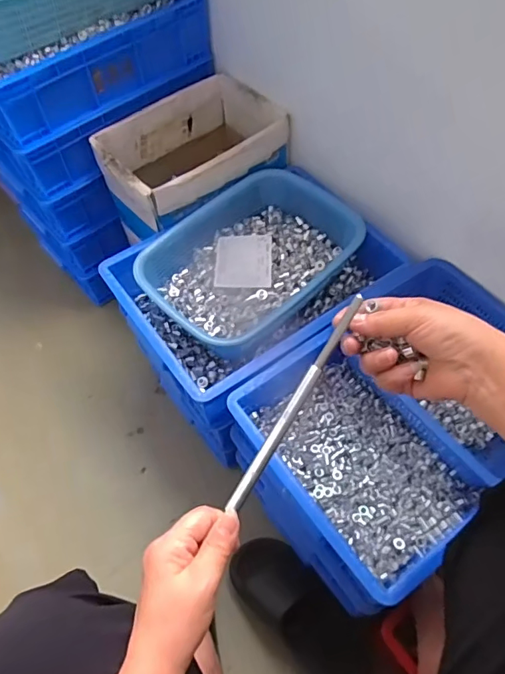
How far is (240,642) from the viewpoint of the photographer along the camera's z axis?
75.5 centimetres

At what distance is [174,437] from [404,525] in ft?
1.64

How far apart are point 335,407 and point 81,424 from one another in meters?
0.52

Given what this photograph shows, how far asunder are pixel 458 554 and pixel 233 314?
17.89 inches

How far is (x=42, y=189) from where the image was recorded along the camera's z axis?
0.84 m

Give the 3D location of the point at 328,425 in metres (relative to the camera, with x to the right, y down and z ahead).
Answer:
(0.114, 0.132, 0.717)

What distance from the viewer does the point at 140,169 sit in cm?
93.9

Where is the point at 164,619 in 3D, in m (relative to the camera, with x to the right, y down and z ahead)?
(-0.062, 0.198, 0.337)

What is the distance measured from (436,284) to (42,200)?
0.70 metres

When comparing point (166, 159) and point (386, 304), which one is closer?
point (386, 304)

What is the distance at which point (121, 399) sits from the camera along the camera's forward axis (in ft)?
3.16

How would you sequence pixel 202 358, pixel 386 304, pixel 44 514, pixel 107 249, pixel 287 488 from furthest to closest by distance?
pixel 107 249
pixel 44 514
pixel 202 358
pixel 287 488
pixel 386 304

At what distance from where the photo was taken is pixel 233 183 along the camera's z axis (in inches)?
32.91

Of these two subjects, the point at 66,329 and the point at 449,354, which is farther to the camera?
the point at 66,329

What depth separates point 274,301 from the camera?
29.60 inches

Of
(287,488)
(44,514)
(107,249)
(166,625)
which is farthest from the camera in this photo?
(107,249)

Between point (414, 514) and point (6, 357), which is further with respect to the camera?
point (6, 357)

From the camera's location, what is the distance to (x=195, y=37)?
0.88m

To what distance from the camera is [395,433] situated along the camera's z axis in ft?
2.24

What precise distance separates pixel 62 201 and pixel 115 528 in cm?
60.2

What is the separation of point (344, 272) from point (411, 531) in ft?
1.39

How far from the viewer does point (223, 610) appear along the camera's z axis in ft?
2.52

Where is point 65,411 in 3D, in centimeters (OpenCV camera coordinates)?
(-37.4, 14.8, 96.0)
